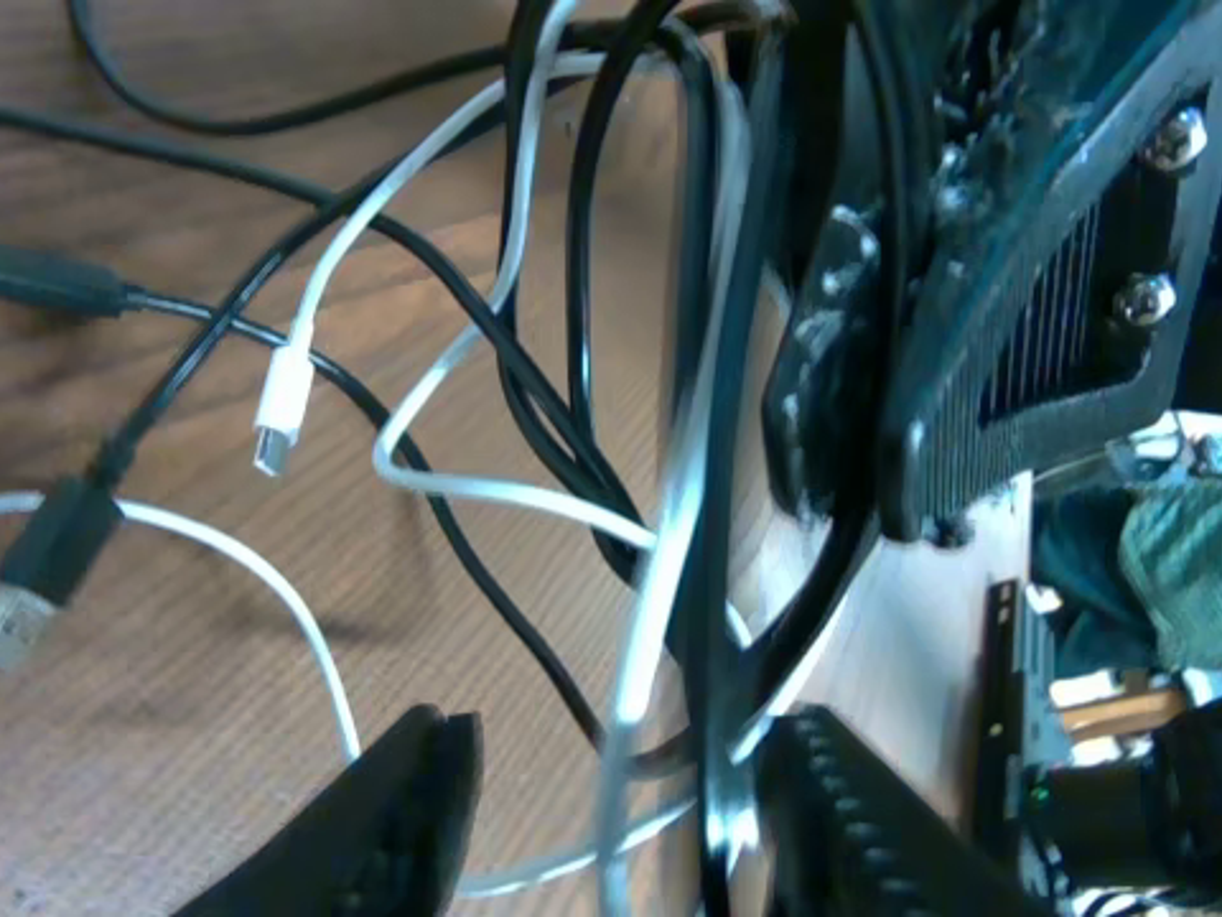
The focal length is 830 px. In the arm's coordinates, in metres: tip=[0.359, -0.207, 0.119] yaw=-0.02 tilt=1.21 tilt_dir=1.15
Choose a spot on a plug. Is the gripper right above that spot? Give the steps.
Plug: pixel (52, 551)
Where the gripper would land: (161, 854)
Gap right in the picture ≈ -0.043 m
Gap up in the picture ≈ 0.046 m
Picture right, in the arm's axes = (cos(yaw), sin(yaw)) = (cos(-0.02), sin(-0.02)) = (1.000, -0.020)
Picture up, in the arm's axes = (-sin(yaw), cos(yaw)) = (0.020, 1.000)
Move = gap right × picture right + gap up × picture up = -0.043 × (1.000, -0.020) + 0.046 × (0.020, 1.000) = (-0.042, 0.047) m
New position = tip + move = (0.359, -0.207) + (-0.042, 0.047) = (0.317, -0.160) m
Length of the move = √((-0.042)² + 0.047²) = 0.063 m
Lined up (within 0.02 m)? 0.063 ≥ 0.02, so no
